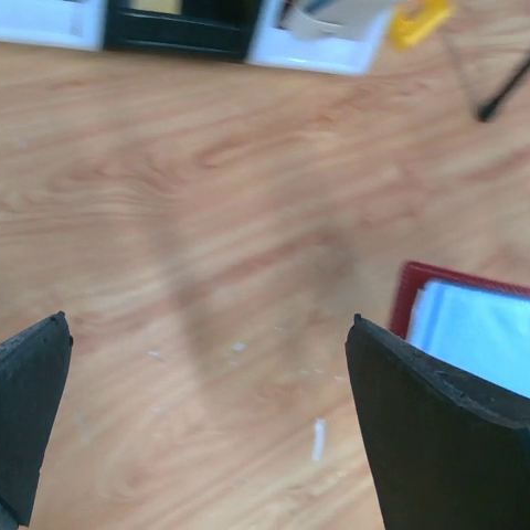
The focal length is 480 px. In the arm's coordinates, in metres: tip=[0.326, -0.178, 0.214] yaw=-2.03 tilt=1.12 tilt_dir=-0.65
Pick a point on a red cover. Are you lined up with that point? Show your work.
Red cover: pixel (416, 273)
Going straight down, the gripper lands at: (98, 344)
Offset right in the picture: about 0.124 m
Offset up in the picture: about 0.032 m
Picture right, in the arm's axes = (cos(yaw), sin(yaw)) = (cos(-2.03), sin(-2.03)) = (-0.443, -0.896)
Picture up, in the arm's axes = (-sin(yaw), cos(yaw)) = (0.896, -0.443)
Move = offset right * picture right + offset up * picture up = 0.124 * (-0.443, -0.896) + 0.032 * (0.896, -0.443) = (-0.026, -0.125) m
Goal = tip + move = (0.326, -0.178) + (-0.026, -0.125) = (0.300, -0.303) m
Distance to move = sqrt((-0.026)^2 + (-0.125)^2) = 0.128 m
Lined up (within 0.02 m)? 0.128 >= 0.02, so no
